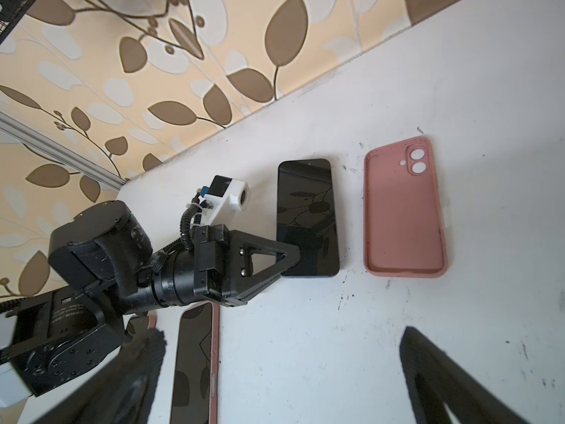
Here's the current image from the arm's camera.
true length of the phone case at (x=405, y=251) (mm): 154
the phone case at (x=405, y=251) distance from lens (mm): 240
